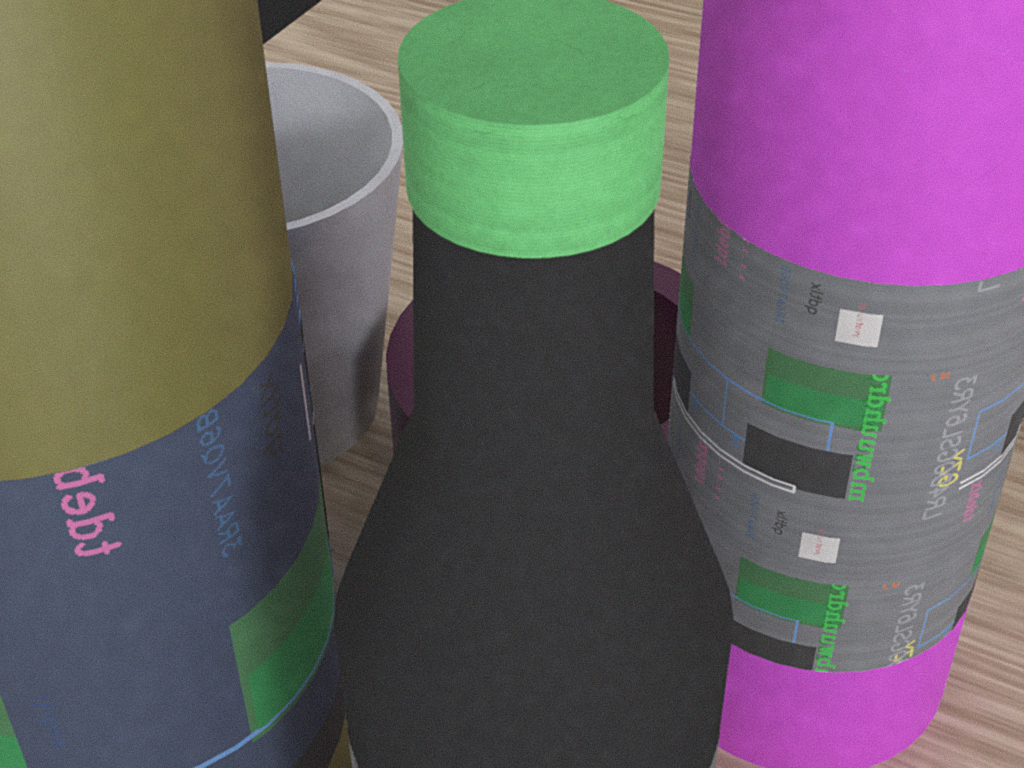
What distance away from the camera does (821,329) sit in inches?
11.14

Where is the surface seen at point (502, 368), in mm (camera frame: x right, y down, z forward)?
(-1, -2, 179)

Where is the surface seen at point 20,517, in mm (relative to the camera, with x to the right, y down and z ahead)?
(-76, 21, 235)

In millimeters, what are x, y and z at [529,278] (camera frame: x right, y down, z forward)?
(2, -12, 171)

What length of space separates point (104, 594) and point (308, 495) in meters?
0.047

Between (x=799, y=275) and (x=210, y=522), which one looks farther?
(x=799, y=275)

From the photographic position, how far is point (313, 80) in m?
0.441

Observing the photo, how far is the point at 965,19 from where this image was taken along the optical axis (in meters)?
0.244

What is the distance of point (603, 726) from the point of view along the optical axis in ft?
0.675

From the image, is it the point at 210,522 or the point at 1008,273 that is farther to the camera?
the point at 1008,273

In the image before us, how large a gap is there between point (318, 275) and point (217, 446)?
0.156 meters

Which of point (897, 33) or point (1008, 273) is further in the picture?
point (1008, 273)

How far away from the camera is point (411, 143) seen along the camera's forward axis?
0.168 meters

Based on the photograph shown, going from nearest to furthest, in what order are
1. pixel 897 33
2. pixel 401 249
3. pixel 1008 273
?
pixel 897 33 → pixel 1008 273 → pixel 401 249

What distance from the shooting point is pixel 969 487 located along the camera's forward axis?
314 millimetres

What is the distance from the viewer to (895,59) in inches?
9.73

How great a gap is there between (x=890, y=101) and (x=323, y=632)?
151mm

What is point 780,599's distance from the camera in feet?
1.091

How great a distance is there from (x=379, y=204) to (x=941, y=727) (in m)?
0.196

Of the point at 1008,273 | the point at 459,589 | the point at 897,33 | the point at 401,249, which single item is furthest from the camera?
the point at 401,249

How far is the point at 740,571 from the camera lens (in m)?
0.334

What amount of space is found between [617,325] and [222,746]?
0.148 m

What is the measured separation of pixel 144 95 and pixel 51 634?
3.88 inches
